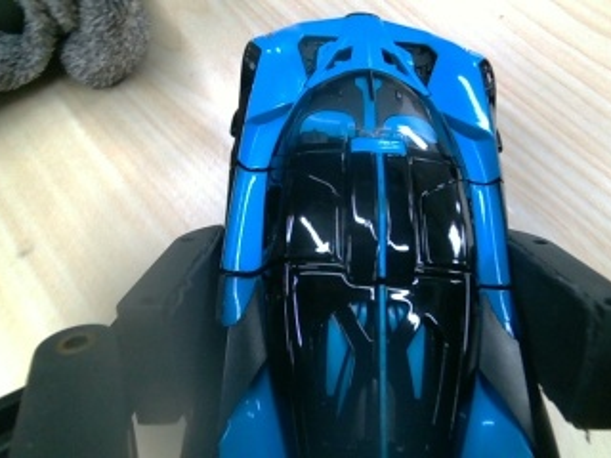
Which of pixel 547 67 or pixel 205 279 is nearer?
pixel 205 279

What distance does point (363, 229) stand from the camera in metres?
0.073

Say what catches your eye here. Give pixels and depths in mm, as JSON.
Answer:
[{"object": "cloth", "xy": [21, 44], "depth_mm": 148}]

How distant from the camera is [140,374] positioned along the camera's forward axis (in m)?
0.063

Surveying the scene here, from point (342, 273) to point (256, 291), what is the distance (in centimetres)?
1.6

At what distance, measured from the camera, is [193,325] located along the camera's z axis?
0.070 meters

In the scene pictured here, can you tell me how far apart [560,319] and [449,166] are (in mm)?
34

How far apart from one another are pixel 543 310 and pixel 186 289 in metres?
0.061

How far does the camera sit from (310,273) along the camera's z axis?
2.80 inches

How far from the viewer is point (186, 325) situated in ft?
0.221

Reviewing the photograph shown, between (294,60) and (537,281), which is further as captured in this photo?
(294,60)

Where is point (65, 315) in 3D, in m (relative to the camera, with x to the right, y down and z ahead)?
(-0.075, 0.027, 0.132)

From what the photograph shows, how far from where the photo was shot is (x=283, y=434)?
0.066m

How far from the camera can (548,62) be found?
15.7 centimetres

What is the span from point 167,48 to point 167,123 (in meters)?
0.037

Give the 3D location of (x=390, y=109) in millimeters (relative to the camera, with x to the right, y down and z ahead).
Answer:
(18, -25, 85)

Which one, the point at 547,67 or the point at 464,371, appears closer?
the point at 464,371

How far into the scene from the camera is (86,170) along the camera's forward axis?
0.152 m
